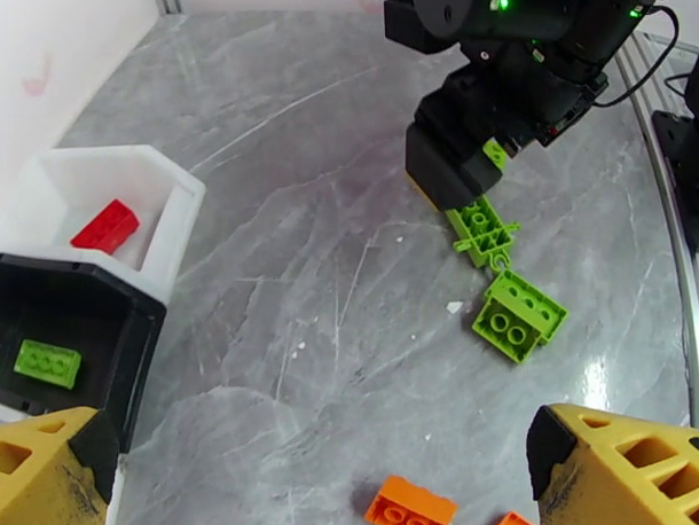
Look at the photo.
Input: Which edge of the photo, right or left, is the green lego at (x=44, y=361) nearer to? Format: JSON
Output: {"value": "left"}
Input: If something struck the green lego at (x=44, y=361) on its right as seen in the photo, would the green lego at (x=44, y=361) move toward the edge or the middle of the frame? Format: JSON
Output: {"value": "the edge"}
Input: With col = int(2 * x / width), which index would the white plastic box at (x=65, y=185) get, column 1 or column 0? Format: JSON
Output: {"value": "column 0"}
